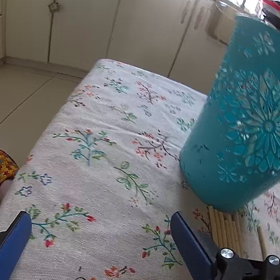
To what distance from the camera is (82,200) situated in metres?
0.131

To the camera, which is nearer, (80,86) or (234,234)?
(234,234)

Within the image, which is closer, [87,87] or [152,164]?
[152,164]

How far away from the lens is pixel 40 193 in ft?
0.392

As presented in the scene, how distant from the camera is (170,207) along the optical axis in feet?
0.516

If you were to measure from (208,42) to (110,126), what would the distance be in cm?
96.8

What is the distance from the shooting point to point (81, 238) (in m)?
0.110

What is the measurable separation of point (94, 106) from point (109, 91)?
0.048 m

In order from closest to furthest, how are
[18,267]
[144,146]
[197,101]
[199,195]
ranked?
[18,267] → [199,195] → [144,146] → [197,101]

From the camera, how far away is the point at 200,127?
174 millimetres

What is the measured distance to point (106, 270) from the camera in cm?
10.0

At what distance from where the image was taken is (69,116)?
0.628 ft

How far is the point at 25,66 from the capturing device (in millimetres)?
1083

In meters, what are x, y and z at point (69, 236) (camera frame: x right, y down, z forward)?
(-0.045, 0.064, 0.107)

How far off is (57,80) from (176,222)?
118.2cm

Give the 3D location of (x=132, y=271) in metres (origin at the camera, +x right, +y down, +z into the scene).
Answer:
(-0.001, 0.088, 0.105)

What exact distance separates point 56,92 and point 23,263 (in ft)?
3.396

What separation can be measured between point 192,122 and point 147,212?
0.175 m

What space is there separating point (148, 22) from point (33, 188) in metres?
1.019

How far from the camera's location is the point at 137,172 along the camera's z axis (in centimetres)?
17.1

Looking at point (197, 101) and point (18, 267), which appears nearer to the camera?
point (18, 267)

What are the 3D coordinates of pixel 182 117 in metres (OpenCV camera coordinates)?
(0.063, -0.034, 0.277)

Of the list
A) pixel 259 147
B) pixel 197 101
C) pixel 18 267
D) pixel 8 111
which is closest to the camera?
pixel 18 267
